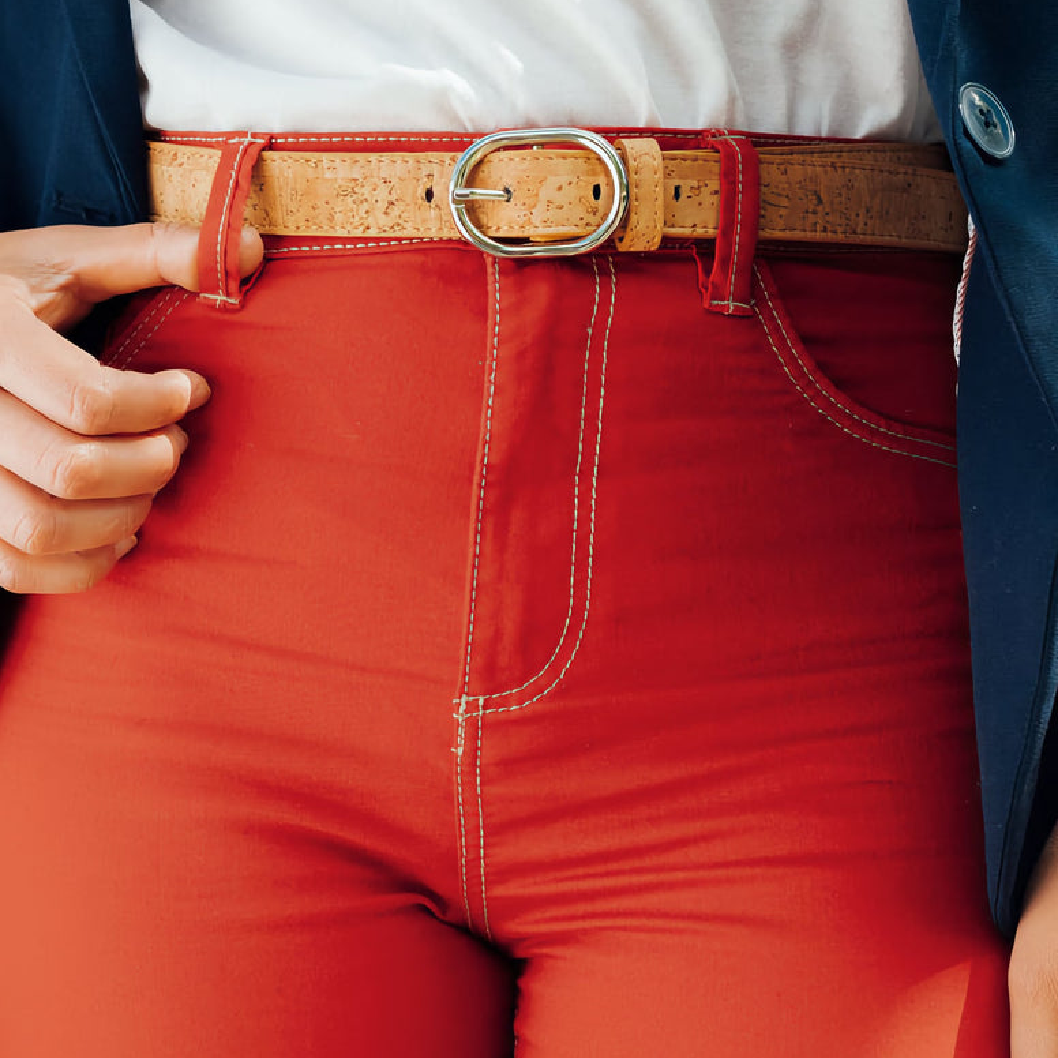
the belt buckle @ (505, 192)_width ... 6 centimetres
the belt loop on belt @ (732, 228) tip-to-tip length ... 6 centimetres
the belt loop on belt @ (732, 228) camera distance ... 85 centimetres
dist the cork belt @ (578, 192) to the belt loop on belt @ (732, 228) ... 5 centimetres
